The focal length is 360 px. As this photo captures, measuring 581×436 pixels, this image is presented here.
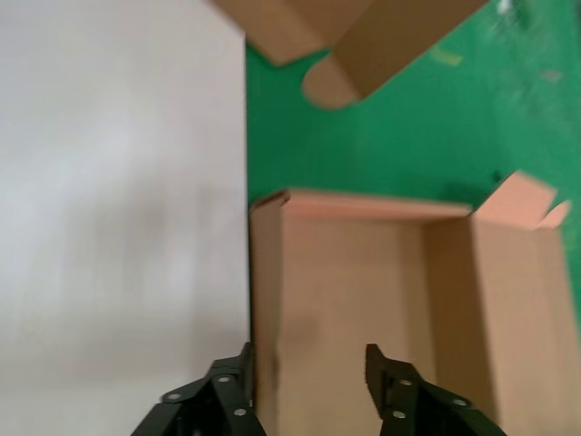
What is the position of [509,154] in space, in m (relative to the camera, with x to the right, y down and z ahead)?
(0.262, -0.079, 0.424)

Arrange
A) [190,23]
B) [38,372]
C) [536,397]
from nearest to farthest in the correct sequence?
[38,372], [190,23], [536,397]

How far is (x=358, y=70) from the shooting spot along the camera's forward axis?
288 mm

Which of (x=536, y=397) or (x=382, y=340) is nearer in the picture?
(x=382, y=340)

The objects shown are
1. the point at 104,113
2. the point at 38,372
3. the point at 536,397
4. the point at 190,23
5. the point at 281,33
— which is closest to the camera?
the point at 38,372

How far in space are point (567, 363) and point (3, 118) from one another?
21.14 inches

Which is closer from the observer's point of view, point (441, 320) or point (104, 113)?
point (104, 113)

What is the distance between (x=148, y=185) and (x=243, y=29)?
142 millimetres

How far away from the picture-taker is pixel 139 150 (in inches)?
8.51

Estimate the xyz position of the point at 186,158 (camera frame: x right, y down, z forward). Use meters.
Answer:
(-0.068, -0.040, 0.230)

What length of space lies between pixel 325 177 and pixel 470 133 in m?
0.215

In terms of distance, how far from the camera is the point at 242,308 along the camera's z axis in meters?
0.231

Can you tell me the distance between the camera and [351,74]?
294 mm

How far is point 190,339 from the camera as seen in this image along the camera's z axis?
0.213 metres

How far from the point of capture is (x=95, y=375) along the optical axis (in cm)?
18.7

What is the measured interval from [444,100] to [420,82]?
0.036m

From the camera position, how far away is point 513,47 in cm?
47.8

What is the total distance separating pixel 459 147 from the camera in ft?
1.251

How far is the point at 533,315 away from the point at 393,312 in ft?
0.567

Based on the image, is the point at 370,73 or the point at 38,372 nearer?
the point at 38,372

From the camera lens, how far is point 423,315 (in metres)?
0.311

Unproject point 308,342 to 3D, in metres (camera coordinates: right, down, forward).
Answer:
(0.011, 0.087, 0.253)

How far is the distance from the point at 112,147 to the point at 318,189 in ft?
0.483
